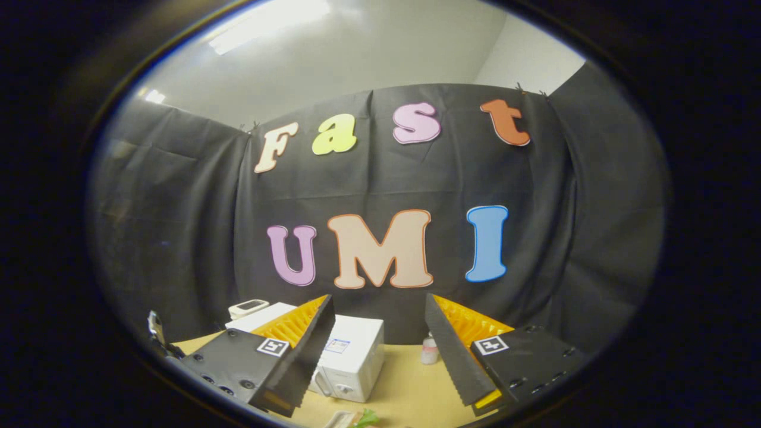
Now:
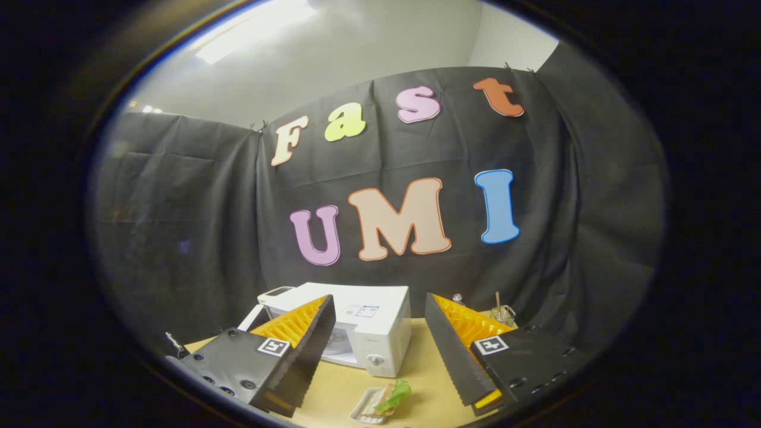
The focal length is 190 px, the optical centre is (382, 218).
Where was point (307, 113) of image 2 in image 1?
[298, 119]
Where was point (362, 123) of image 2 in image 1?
[353, 139]
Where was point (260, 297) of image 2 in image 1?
[231, 309]
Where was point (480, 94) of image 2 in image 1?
[486, 118]
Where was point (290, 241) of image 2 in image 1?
[265, 256]
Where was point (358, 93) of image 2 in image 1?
[354, 103]
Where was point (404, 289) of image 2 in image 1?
[379, 322]
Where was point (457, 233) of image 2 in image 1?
[440, 269]
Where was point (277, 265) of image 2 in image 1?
[250, 279]
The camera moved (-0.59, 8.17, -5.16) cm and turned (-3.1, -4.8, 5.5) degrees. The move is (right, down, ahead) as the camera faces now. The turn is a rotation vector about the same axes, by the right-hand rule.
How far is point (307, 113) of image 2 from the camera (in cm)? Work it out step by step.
Match in image 1: (298, 119)
Lens distortion: too large to triangulate
Estimated depth ~ 86.7 cm
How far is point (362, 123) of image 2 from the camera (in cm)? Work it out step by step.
Match in image 1: (353, 139)
Lens distortion: too large to triangulate
Estimated depth ~ 75.3 cm
